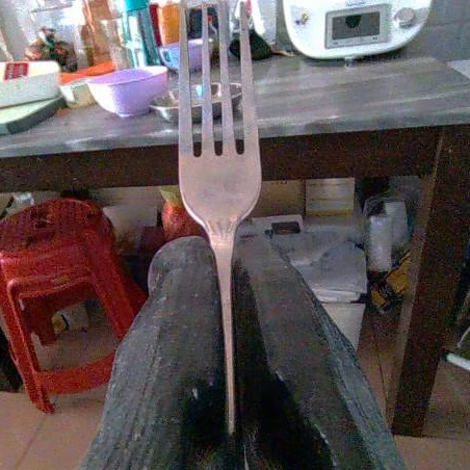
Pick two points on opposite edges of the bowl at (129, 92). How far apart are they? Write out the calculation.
Actual span ≈ 12.2 cm
Edges: (94, 97), (166, 88)
Apparent span = √((166 − 94)² + (97 − 88)²) = 73 px
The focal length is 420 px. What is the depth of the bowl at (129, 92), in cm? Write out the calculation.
Depth = focal length × actual span ÷ apparent span = 420 × 12.2 ÷ 73 = 70.2 cm
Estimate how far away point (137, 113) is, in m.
0.72
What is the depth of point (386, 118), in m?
0.54
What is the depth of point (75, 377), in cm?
104.9
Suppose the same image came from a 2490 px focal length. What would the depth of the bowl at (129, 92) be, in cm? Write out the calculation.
Depth = focal length × actual span ÷ apparent span = 2490 × 12.2 ÷ 73 = 416.1 cm
